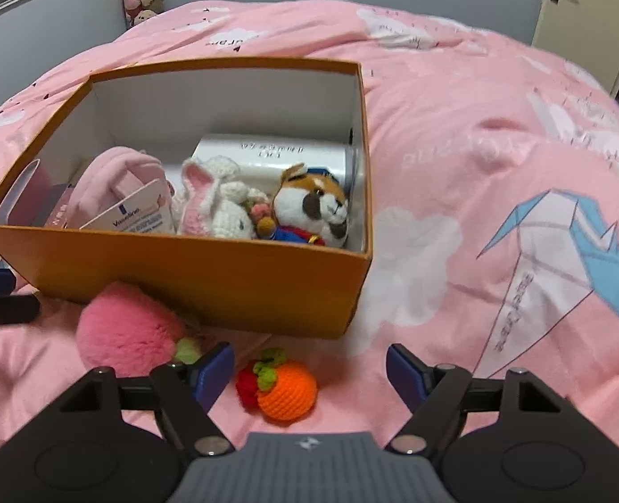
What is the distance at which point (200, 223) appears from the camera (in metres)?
0.189

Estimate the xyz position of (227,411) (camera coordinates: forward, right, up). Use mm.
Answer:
(212, -59, -112)

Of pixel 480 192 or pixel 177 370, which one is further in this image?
pixel 480 192

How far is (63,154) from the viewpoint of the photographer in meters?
0.265

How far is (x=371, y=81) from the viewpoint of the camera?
40.3 cm

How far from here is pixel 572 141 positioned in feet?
0.982

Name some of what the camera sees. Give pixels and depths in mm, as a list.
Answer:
- orange box (210, 282): 186 mm

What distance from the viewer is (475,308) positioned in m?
0.178

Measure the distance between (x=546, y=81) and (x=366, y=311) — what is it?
2.947ft

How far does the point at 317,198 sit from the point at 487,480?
223 millimetres

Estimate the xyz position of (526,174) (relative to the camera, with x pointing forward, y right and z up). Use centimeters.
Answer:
(19.2, 15.0, 5.6)

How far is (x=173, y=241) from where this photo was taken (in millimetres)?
158

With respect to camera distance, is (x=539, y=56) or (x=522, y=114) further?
(x=539, y=56)

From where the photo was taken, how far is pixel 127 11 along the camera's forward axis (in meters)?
1.522

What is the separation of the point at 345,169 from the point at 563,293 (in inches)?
8.57

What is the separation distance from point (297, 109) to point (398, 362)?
0.905ft

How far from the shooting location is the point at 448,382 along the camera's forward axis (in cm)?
8.2

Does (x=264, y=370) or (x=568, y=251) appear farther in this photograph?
(x=264, y=370)
